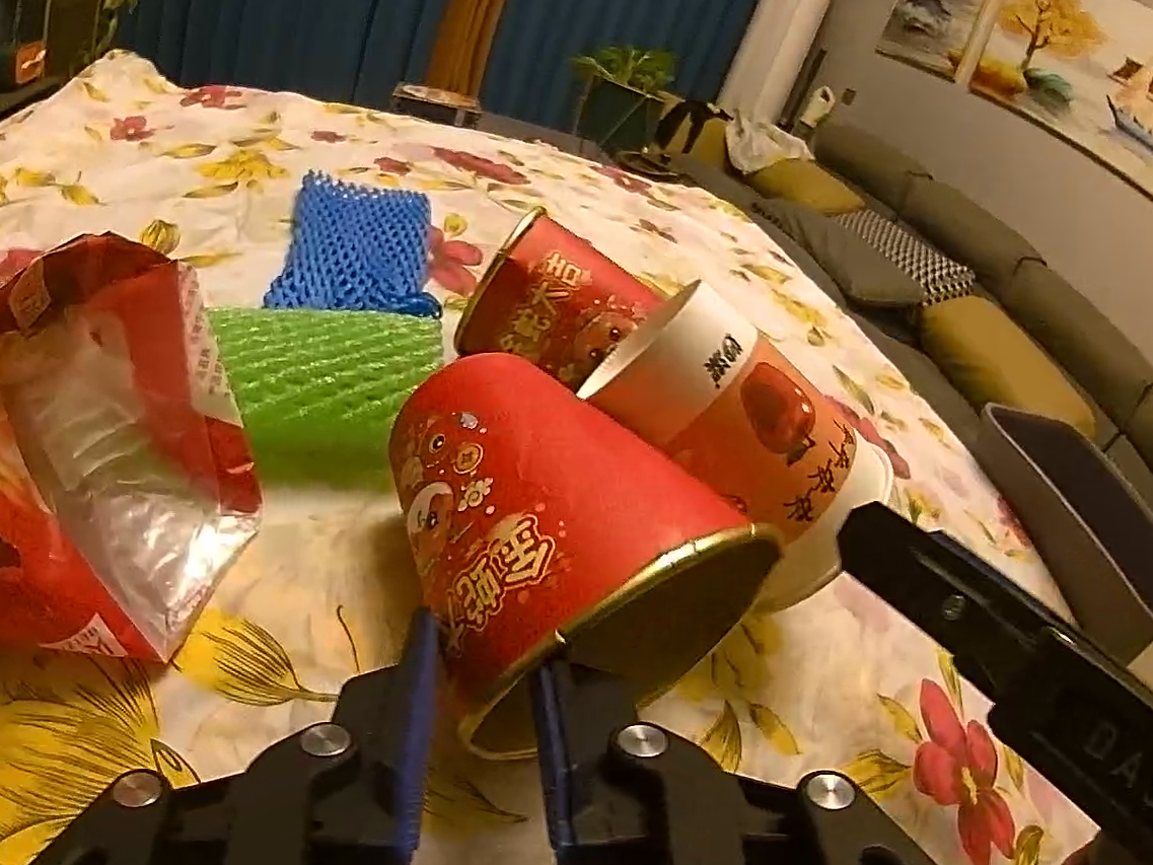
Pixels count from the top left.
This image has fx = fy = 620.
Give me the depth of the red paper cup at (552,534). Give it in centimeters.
11.0 centimeters.
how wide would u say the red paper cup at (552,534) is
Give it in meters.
0.085 meters.
